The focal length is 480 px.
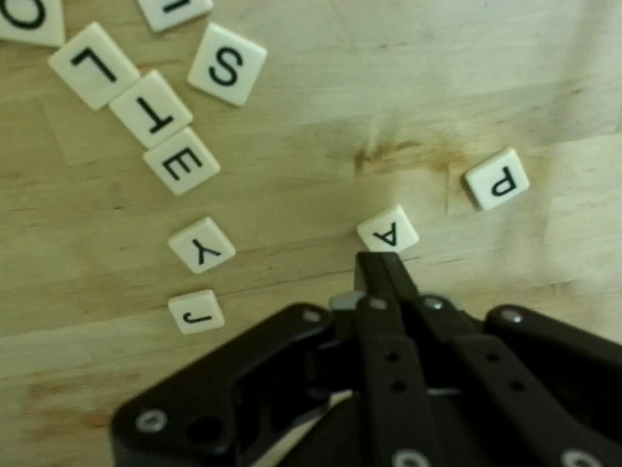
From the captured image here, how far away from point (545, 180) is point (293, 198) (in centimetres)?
9.6

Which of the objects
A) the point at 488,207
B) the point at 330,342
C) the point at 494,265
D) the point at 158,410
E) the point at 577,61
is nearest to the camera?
the point at 158,410

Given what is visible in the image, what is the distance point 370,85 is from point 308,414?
3.99 inches

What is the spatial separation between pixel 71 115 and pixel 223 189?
5.4cm

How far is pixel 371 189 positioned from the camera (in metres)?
0.176

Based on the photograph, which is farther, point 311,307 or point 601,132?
point 601,132

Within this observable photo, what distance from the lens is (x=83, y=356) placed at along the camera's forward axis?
0.205 m

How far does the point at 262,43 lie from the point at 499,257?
0.131m

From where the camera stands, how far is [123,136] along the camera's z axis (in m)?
0.153

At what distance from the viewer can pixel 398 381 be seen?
91mm

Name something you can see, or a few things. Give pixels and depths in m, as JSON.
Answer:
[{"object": "tile", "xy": [389, 230], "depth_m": 0.187}]

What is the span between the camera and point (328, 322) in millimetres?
120

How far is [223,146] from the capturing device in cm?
15.9

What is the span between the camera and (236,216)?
17.5 cm

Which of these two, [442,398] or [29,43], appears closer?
[442,398]

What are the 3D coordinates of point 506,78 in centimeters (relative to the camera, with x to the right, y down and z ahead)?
(6.4, -5.1, 15.9)

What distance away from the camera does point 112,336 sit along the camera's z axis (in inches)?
7.92

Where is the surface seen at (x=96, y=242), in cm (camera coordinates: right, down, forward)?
(-8.0, 0.3, 17.4)
